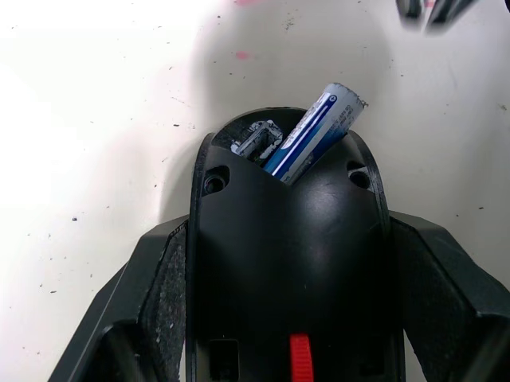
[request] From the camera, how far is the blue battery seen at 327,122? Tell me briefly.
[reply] The blue battery seen at 327,122 sits about 96 mm away.
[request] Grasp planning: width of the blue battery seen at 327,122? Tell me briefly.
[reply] Looks like 12 mm.
